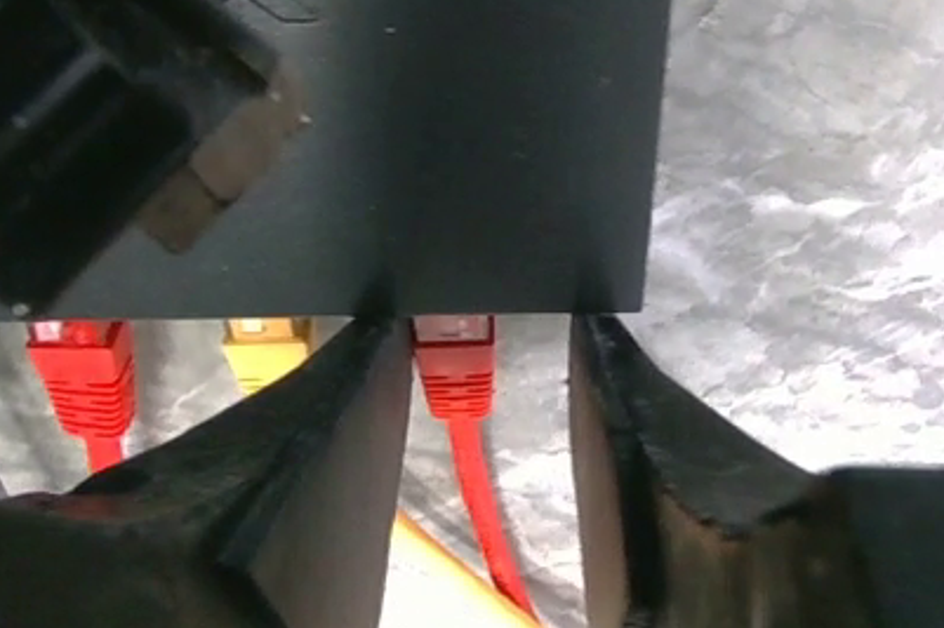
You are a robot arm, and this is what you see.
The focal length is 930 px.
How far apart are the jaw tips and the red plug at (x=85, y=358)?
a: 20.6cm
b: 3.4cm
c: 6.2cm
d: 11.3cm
c
